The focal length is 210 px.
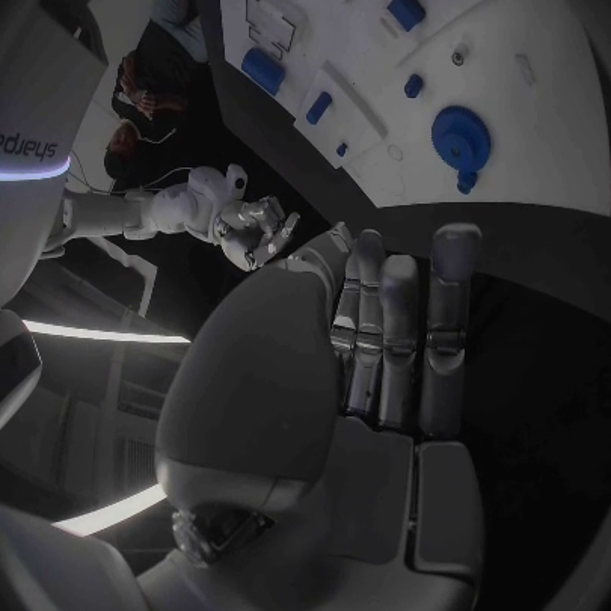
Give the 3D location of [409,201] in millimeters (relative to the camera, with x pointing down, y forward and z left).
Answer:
(-141, 304, -178)

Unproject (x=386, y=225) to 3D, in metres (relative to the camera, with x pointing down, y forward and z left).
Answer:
(-0.150, 0.445, -0.192)

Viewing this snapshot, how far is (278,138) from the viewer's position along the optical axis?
1.449ft

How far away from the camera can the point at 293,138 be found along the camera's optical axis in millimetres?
400

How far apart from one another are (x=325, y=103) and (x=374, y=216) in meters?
0.29

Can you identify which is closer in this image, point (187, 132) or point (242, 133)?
point (242, 133)

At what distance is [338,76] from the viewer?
7.09 inches

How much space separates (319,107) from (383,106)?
0.08 meters

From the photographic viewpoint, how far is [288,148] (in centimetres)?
45.8

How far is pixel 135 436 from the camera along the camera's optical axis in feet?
5.90

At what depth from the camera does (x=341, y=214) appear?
60.1 cm

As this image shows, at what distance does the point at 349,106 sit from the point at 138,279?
5.221ft

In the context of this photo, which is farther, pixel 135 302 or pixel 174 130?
pixel 135 302

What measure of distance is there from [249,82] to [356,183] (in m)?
0.28

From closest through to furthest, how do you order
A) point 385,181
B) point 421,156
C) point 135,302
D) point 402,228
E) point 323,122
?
1. point 421,156
2. point 323,122
3. point 385,181
4. point 402,228
5. point 135,302

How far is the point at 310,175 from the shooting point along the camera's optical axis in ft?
1.71

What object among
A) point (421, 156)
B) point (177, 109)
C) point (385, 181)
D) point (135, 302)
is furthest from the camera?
point (135, 302)

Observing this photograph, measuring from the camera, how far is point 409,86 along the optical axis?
0.420 feet

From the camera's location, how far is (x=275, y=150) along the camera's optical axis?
0.52m

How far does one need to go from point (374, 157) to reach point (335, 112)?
8.8cm

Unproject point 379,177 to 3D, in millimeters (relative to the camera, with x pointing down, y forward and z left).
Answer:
(-176, 311, -127)

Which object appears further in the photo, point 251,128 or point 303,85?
point 251,128

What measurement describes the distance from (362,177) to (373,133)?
0.437 ft
